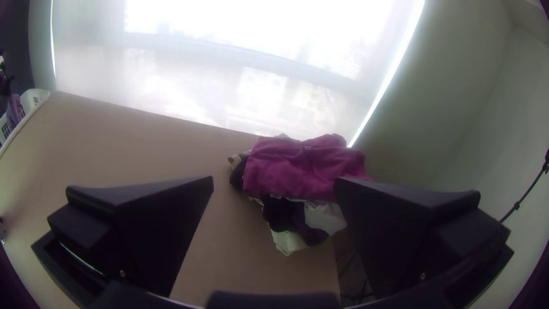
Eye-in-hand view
How distant is the spot at pixel (223, 9) from the spot at pixel (287, 284)? Measure in meters. A rough figure will do.
Answer:
roughly 0.80 meters
How distant is the spot at pixel (299, 90) from the spot at pixel (419, 30)? Measure in meters. A rough figure will do.
Answer:
roughly 0.58 meters
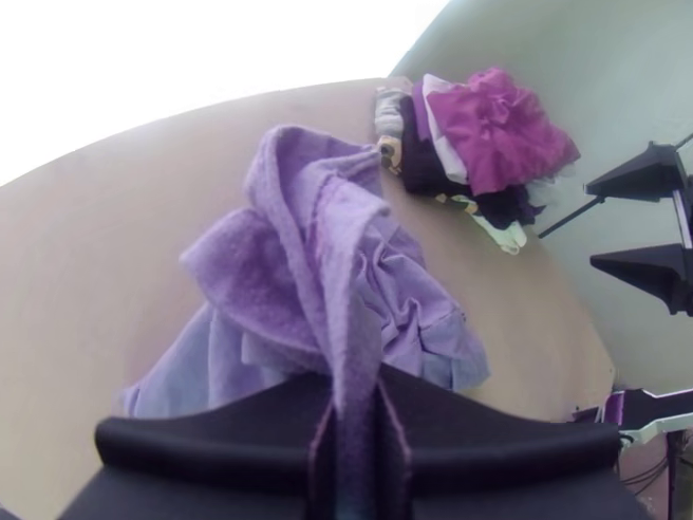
How distant is the spot at pixel (639, 182) from the spot at pixel (280, 103)? Measure in meters. A rough figure will do.
Answer:
roughly 0.43 meters
How distant is the spot at pixel (610, 301) from the spot at pixel (518, 18)? Measure in meters. A rough figure will do.
Answer:
roughly 1.50 meters
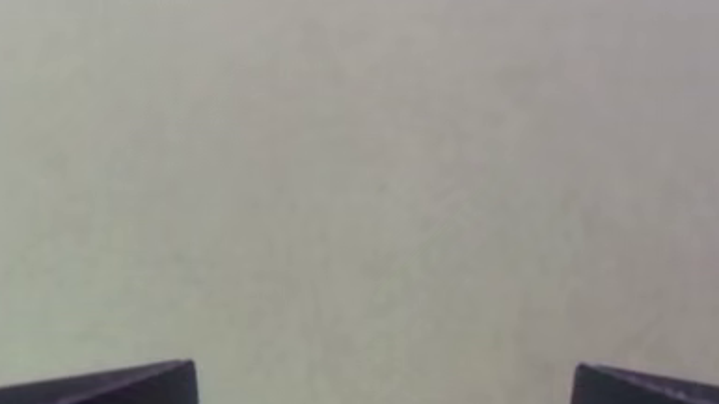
How distant is the spot at pixel (54, 36) from the spot at pixel (405, 304)? Measure in meters. A rough figure will do.
Answer:
roughly 0.17 meters
How distant is the spot at pixel (217, 267) from the spot at pixel (177, 105)? Measure in meters. A rough figure will do.
Answer:
roughly 0.06 meters
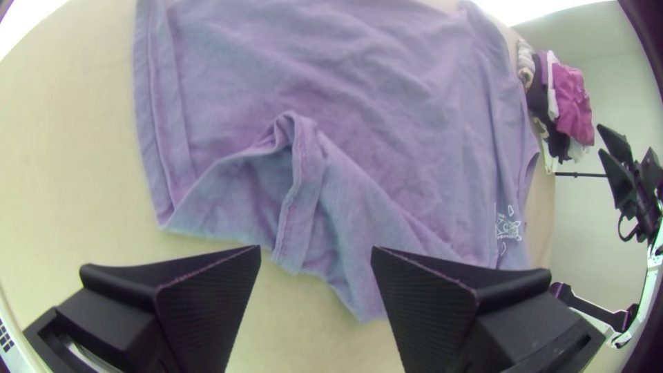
How distant is the spot at pixel (343, 80) from the spot at pixel (470, 190)? Measure in meters. A rough figure will do.
Answer:
roughly 0.20 meters
How distant is the spot at pixel (210, 199) from the spot at pixel (416, 341)? Measure in meters. A rough figure will do.
Answer:
roughly 0.15 meters
